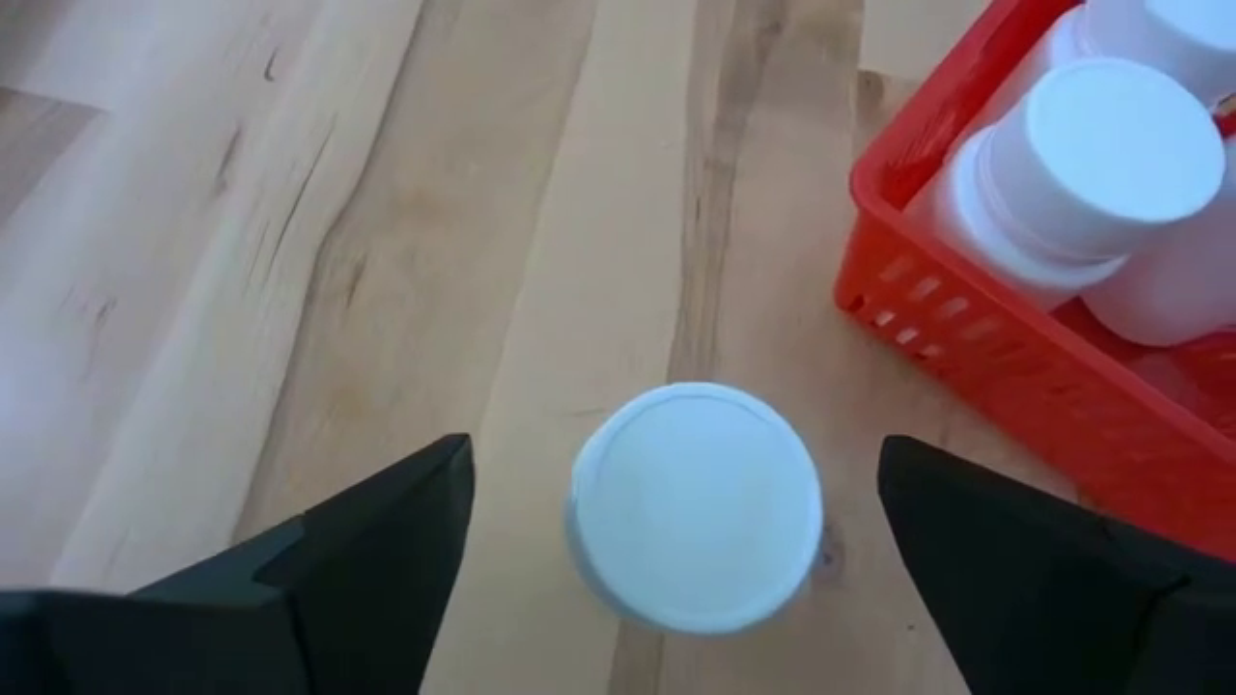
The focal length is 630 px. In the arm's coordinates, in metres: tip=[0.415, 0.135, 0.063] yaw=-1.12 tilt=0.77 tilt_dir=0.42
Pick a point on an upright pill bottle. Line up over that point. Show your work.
Upright pill bottle: at (696, 506)
Going straight down, the gripper lands at: (681, 462)
Offset right in the picture ≈ 0.000 m
Offset up in the picture ≈ -0.011 m
Picture right, in the arm's axes = (cos(yaw), sin(yaw)) = (cos(-1.12), sin(-1.12)) = (0.436, -0.900)
Picture up, in the arm's axes = (-sin(yaw), cos(yaw)) = (0.900, 0.436)
Move = offset right · picture right + offset up · picture up = 0.000 · (0.436, -0.900) + (-0.011) · (0.900, 0.436) = (-0.010, -0.005) m
Goal = tip + move = (0.415, 0.135) + (-0.010, -0.005) = (0.405, 0.130) m
Distance to move = √((-0.010)² + (-0.005)²) = 0.011 m
Already lined up (within 0.02 m)? 0.011 < 0.02, so yes
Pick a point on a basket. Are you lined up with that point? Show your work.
Basket: at (1005, 348)
Going straight down, the gripper lands at: (681, 462)
Offset right in the picture ≈ 0.071 m
Offset up in the picture ≈ 0.027 m
Picture right, in the arm's axes = (cos(yaw), sin(yaw)) = (cos(-1.12), sin(-1.12)) = (0.436, -0.900)
Picture up, in the arm's axes = (-sin(yaw), cos(yaw)) = (0.900, 0.436)
Move = offset right · picture right + offset up · picture up = 0.071 · (0.436, -0.900) + 0.027 · (0.900, 0.436) = (0.055, -0.052) m
Goal = tip + move = (0.415, 0.135) + (0.055, -0.052) = (0.470, 0.083) m
Distance to move = √(0.055² + (-0.052)²) = 0.076 m
Lined up (within 0.02 m)? 0.076 ≥ 0.02, so no
